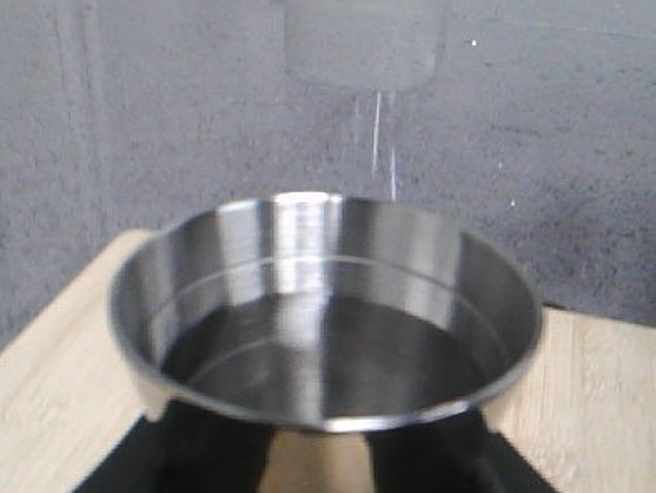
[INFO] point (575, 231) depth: 42.1 centimeters.
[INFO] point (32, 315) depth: 33.6 centimeters.
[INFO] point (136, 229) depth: 36.5 centimeters.
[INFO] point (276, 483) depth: 8.1 centimeters.
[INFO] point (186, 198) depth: 42.8 centimeters.
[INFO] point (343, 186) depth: 44.9 centimeters.
